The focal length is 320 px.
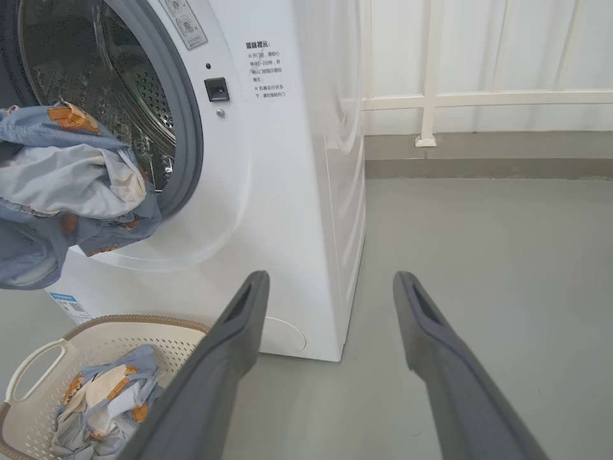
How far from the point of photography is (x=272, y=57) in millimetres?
270

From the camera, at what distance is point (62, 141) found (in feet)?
0.98

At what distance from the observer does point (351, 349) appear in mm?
575

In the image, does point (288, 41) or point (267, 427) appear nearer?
point (288, 41)

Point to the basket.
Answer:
[34,360]

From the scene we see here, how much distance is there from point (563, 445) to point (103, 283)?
29.56 inches

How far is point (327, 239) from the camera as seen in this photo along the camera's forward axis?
397mm

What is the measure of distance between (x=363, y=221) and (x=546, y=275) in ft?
1.34

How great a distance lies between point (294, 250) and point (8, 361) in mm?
747

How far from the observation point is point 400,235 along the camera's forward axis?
2.671 feet

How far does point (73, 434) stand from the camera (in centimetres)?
48.5

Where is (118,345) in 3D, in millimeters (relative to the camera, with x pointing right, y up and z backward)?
(-338, -208, -573)

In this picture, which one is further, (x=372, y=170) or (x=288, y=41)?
(x=372, y=170)

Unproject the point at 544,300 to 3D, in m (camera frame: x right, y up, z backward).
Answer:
(0.464, -0.138, -0.583)

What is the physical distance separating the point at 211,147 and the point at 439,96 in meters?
0.87

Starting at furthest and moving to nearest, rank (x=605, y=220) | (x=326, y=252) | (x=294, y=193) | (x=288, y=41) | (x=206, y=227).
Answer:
(x=605, y=220) > (x=206, y=227) > (x=326, y=252) > (x=294, y=193) > (x=288, y=41)

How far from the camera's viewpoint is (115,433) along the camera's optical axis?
18.48 inches

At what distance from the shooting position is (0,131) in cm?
27.1
